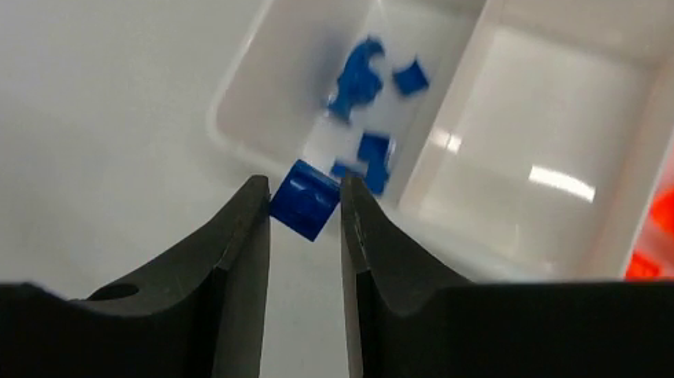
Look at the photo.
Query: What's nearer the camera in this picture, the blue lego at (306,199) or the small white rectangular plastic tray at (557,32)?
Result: the blue lego
